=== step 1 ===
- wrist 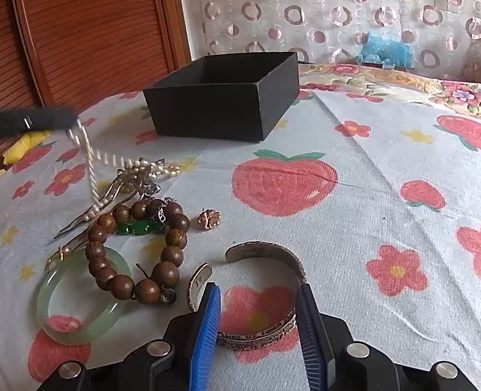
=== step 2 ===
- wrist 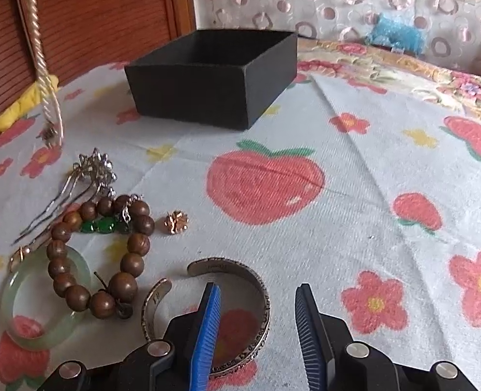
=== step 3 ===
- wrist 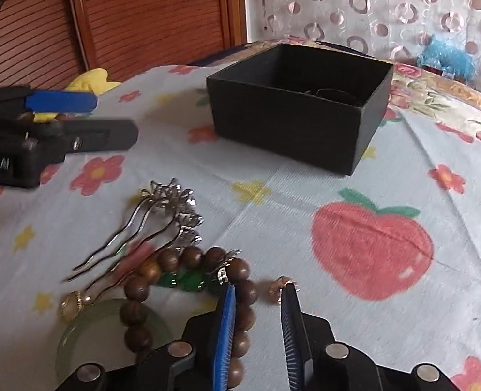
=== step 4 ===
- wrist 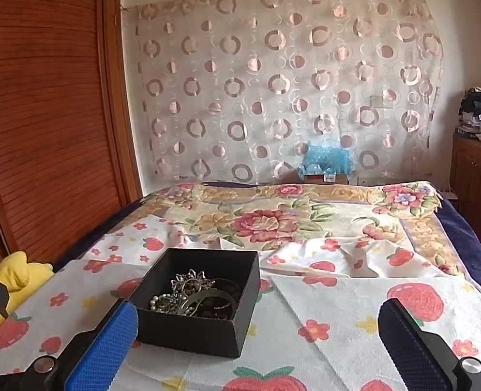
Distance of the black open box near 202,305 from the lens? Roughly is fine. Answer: ~333 mm
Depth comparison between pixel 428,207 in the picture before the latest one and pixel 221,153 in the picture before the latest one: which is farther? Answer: pixel 221,153 in the picture before the latest one
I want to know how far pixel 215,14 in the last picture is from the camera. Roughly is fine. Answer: ~1892 mm
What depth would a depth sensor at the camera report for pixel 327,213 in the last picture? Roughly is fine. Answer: ~1209 mm
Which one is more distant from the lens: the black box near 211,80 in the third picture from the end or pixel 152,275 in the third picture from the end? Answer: the black box near 211,80 in the third picture from the end
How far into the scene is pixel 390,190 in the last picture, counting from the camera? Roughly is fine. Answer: ~1300 mm
